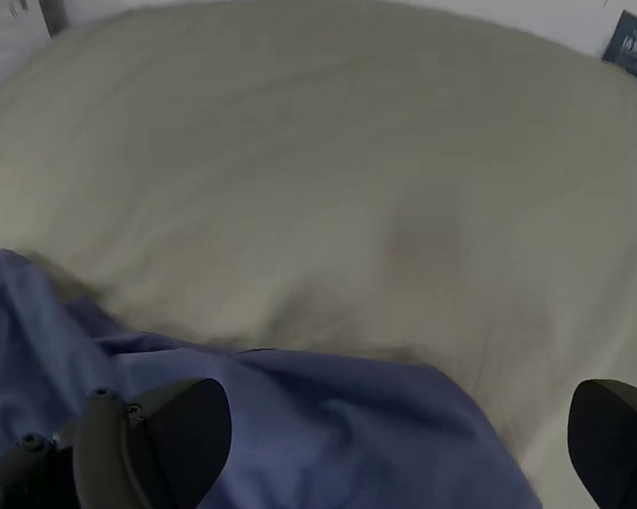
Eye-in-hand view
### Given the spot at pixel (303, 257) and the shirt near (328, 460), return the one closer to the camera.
shirt near (328, 460)

